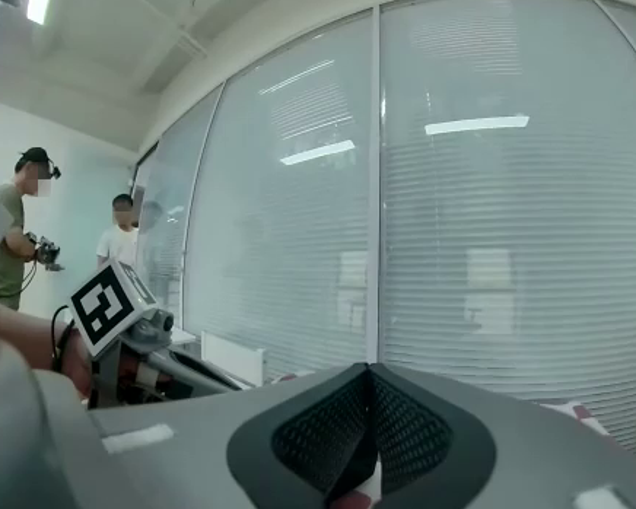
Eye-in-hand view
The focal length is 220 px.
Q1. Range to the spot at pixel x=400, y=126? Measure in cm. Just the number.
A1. 59.6

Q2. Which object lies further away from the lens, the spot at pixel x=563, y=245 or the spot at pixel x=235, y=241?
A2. spot at pixel x=235, y=241

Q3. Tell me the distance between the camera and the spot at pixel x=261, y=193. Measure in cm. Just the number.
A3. 88.9

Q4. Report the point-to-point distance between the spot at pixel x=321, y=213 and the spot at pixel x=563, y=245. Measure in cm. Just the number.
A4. 69.9

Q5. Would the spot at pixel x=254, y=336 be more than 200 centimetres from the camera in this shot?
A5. No

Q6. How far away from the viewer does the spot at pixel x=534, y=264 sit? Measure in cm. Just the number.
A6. 36.3

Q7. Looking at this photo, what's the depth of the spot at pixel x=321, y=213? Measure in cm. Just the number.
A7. 71.7

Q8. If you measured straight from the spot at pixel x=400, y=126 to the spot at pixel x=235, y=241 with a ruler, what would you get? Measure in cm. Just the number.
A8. 77.0

